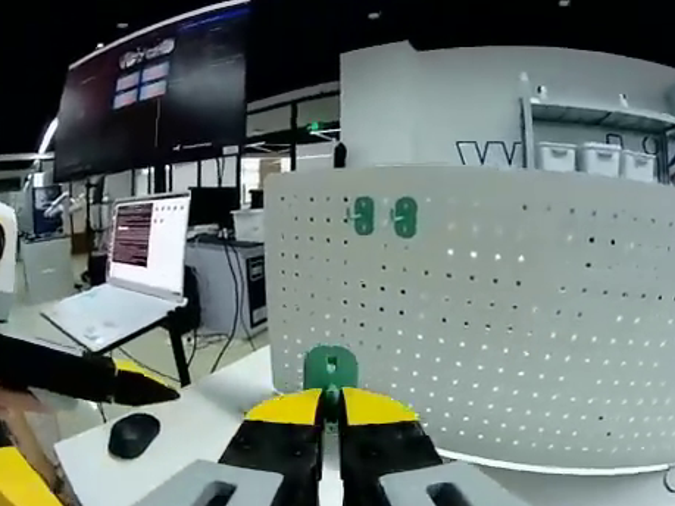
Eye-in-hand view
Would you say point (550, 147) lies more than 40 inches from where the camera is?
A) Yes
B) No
A) Yes

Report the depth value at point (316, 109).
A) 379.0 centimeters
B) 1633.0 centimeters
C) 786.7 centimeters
A) 379.0 centimeters

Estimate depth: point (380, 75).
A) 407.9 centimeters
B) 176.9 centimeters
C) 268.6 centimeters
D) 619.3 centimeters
C) 268.6 centimeters

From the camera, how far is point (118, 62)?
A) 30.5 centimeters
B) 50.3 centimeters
B) 50.3 centimeters

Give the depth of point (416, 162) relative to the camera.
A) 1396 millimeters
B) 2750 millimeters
B) 2750 millimeters

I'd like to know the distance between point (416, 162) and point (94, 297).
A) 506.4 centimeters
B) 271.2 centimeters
B) 271.2 centimeters

